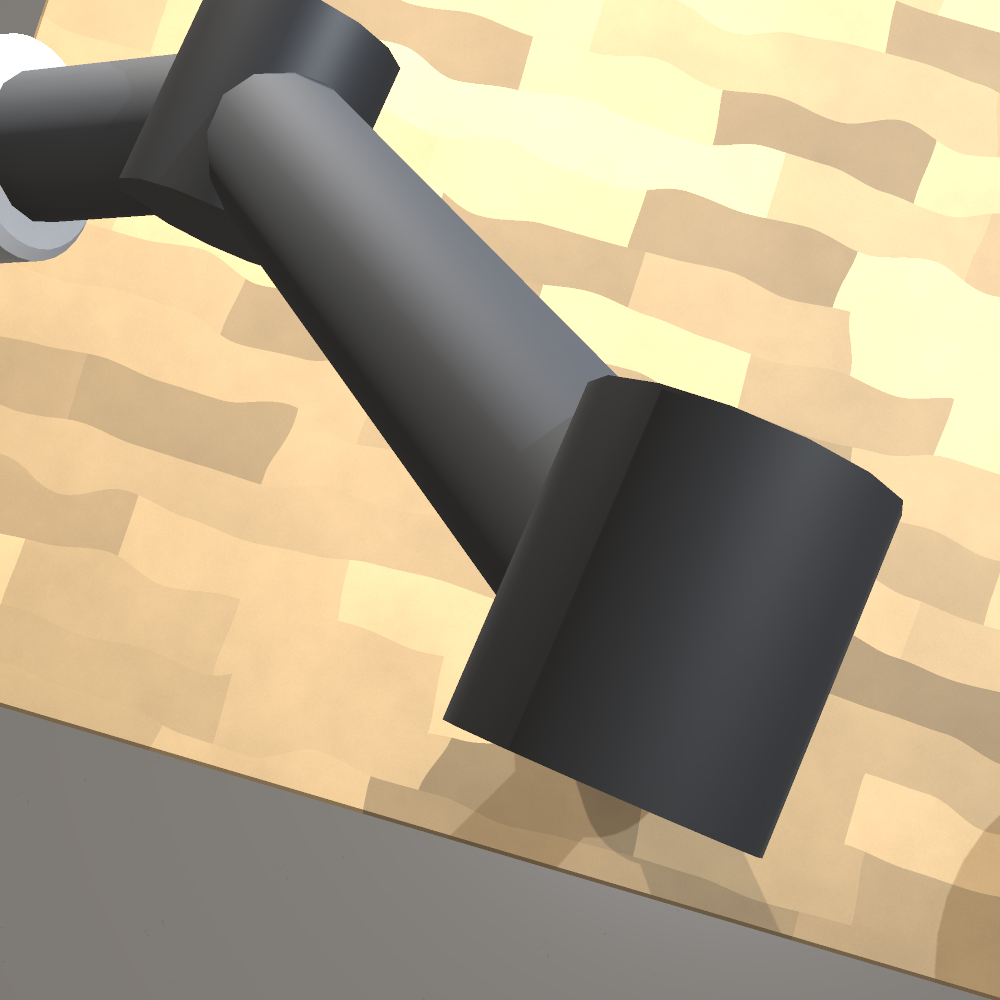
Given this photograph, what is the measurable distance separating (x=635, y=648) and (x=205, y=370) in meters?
0.640

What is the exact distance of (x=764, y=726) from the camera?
25.6 cm

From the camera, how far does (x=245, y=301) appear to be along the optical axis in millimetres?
870

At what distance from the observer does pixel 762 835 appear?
10.33 inches

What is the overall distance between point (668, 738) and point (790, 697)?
0.021 meters

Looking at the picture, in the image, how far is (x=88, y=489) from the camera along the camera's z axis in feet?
2.817

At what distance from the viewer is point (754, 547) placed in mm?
254

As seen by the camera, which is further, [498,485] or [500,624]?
[498,485]

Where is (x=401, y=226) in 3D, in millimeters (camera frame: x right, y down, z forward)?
(-20, -54, 357)

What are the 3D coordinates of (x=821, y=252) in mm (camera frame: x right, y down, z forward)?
(155, -120, 872)

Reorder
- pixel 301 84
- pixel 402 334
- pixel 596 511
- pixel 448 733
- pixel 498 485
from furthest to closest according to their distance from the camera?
pixel 448 733 > pixel 301 84 > pixel 402 334 > pixel 498 485 > pixel 596 511

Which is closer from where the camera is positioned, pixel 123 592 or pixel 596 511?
pixel 596 511

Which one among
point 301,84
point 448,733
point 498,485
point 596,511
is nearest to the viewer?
point 596,511

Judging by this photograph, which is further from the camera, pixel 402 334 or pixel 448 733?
pixel 448 733

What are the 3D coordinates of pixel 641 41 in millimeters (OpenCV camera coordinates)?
(69, -225, 885)

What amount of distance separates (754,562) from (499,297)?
0.095m

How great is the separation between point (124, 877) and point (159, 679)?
3.008 feet

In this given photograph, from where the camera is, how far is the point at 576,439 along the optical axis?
10.73 inches

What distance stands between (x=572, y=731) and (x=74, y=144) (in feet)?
0.884

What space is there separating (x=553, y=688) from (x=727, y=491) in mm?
37

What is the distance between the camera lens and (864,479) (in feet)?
0.853

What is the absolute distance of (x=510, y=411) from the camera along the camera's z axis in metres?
0.299

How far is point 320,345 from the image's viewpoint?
0.373 m
